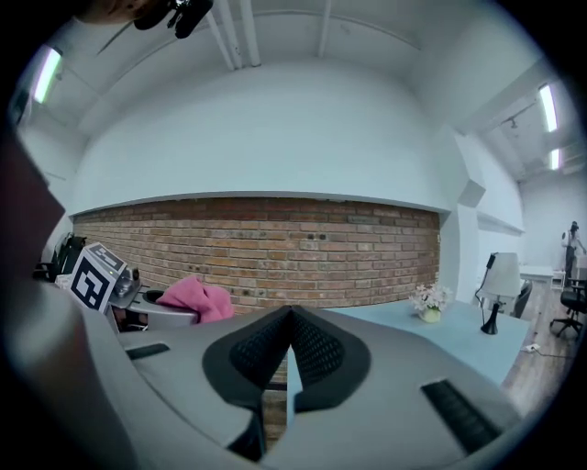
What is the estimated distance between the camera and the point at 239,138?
2.289 feet

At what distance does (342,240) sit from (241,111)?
1069mm

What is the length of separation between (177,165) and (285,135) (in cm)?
71.1

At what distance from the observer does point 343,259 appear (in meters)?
0.806

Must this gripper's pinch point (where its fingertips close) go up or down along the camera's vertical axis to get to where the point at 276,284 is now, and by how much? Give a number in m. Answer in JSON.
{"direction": "down", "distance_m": 0.243}

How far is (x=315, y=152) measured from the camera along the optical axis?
0.705 metres

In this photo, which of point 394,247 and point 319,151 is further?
point 394,247

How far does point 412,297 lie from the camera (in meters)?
0.553

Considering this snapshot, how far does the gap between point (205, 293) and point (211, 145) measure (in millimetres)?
891

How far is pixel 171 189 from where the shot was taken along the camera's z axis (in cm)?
67.1

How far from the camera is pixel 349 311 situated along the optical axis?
2.375 ft

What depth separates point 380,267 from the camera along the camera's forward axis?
803mm

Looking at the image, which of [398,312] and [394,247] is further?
[394,247]

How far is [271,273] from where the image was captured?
2.596ft

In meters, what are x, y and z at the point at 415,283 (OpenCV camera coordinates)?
(0.895, 0.363, 0.792)

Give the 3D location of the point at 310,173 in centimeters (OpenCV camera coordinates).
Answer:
(9.1, -31.8, 69.6)

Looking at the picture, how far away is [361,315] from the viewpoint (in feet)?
2.186

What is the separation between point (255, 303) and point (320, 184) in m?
0.777

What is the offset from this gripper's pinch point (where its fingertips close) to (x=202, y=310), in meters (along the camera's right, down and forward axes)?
(-0.127, 0.060, 0.061)

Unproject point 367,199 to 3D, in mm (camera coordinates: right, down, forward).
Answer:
(431, -200, 739)

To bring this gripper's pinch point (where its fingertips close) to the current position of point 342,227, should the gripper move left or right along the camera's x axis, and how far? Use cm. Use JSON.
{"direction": "right", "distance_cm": 30.9}

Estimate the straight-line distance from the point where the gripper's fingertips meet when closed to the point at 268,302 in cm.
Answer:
77.3

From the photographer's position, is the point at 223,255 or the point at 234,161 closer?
the point at 234,161

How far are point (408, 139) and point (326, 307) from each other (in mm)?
1343

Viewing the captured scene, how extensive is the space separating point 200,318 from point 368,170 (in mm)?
934
